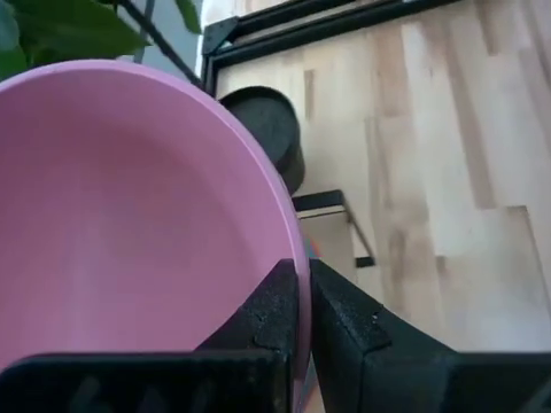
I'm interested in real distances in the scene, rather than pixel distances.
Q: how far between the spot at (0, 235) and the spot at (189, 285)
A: Approx. 2.9 inches
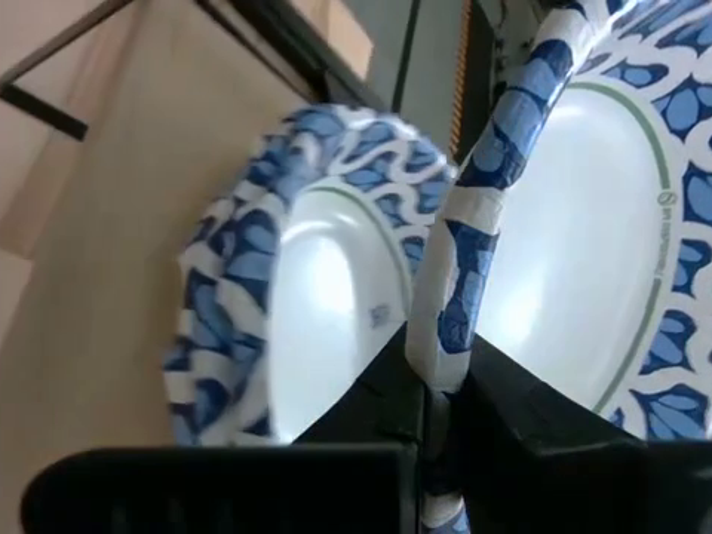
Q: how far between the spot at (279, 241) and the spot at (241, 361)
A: Approx. 1.2 inches
